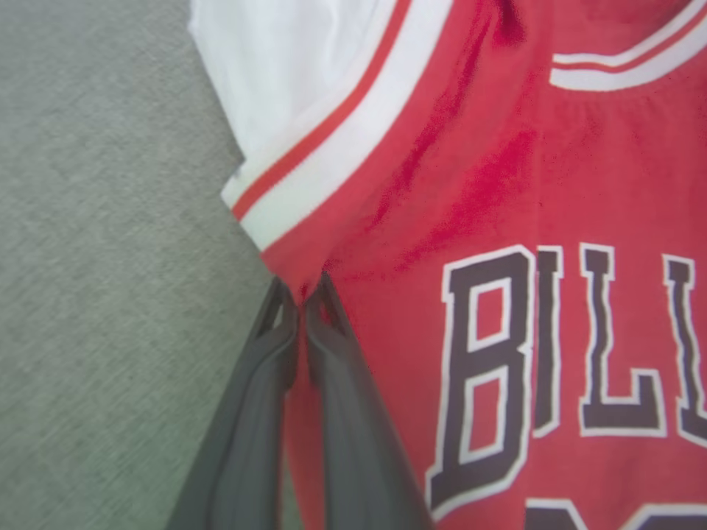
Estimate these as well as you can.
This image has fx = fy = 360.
The picture puts pixel (219, 366) at a depth of 4.2 inches.
The depth of the garment located at (587, 183) is 5.3 inches.
The estimated depth of pixel (9, 107) from the camera is 4.5 inches.
From the lens, pixel (132, 151) is about 4.6 inches away.
In camera coordinates, pixel (339, 281) has a depth of 4.4 inches.
From the lens, pixel (93, 112) is about 4.6 inches away.
